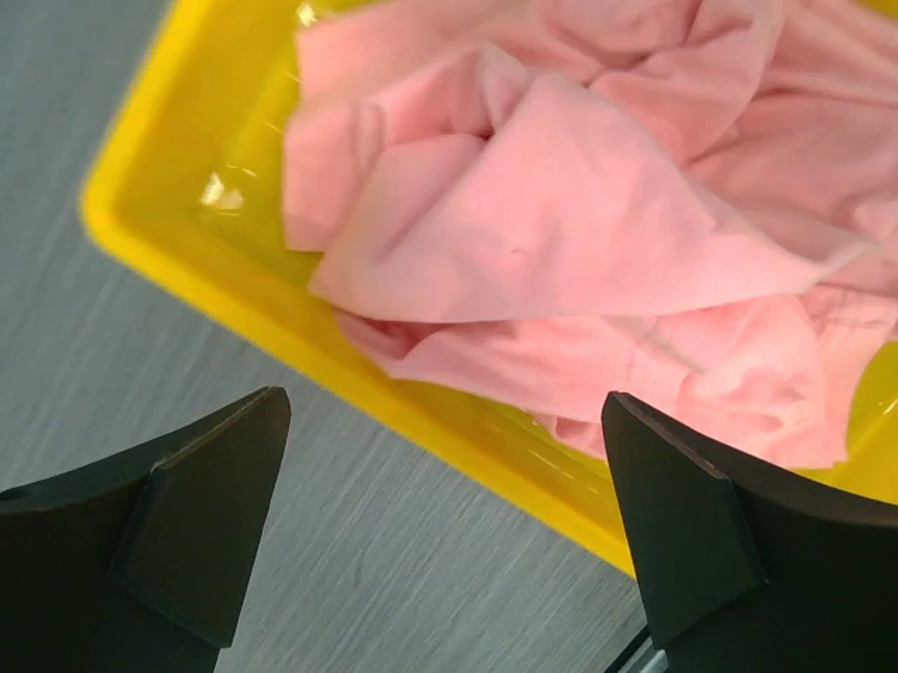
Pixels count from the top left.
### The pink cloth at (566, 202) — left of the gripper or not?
No.

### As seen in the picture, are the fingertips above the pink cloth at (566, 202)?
No.

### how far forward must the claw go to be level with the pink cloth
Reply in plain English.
Only counting the approach direction, the pink cloth is forward of the fingertip plane by 72 millimeters.

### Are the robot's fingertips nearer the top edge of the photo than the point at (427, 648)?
Yes.

